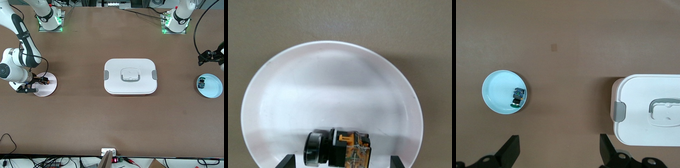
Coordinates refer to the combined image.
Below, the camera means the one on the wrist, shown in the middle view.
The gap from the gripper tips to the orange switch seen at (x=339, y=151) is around 1 centimeter.
